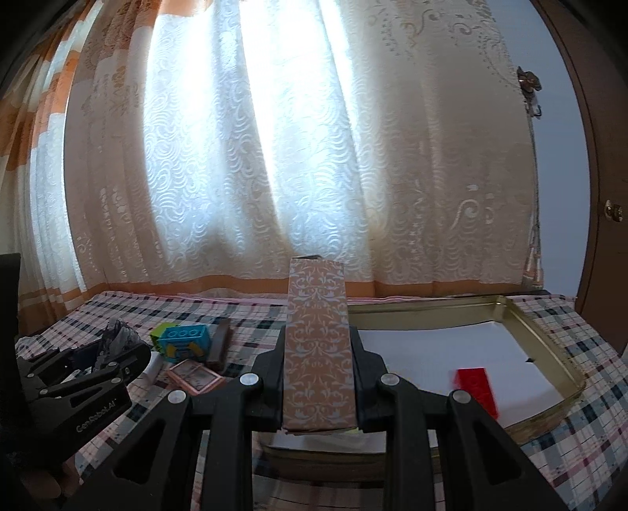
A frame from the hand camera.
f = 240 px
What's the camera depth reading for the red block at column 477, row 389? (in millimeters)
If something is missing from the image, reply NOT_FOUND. 160 mm.
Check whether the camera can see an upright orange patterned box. Yes.
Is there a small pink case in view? Yes.
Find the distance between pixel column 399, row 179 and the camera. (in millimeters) 332 mm.
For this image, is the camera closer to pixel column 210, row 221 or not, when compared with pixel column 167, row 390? No.
